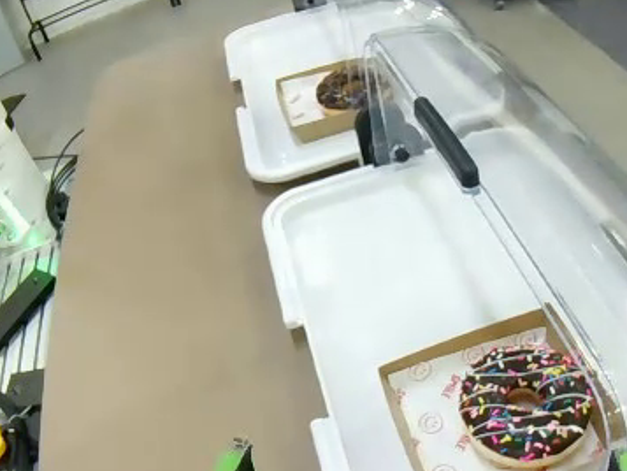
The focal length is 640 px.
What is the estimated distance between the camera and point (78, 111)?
3074 millimetres

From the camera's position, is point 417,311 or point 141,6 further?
point 141,6

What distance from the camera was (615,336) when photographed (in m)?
0.275

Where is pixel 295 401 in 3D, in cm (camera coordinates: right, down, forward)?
(-1.6, 13.4, 50.8)

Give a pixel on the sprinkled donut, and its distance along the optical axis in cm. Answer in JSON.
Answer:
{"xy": [527, 405], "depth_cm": 40.8}

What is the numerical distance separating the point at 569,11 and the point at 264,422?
287.4cm

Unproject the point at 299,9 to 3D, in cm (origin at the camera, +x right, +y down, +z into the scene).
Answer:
(-3.0, -37.5, 102.4)

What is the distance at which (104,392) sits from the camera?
563 millimetres

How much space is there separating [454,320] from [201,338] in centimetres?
23.2

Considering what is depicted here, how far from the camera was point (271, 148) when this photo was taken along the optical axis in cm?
76.8

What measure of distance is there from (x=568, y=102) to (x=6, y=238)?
1.923 m

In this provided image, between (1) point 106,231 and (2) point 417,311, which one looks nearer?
(2) point 417,311

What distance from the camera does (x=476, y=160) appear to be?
0.369m

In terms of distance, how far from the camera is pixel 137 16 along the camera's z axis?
12.866ft

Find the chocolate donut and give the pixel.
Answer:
(346, 85)

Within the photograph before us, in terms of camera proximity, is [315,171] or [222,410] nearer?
[222,410]

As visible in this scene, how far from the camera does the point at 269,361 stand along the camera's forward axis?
54.5 cm

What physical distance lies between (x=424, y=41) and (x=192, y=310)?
1.081 feet

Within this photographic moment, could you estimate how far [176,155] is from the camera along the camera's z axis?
0.829 meters
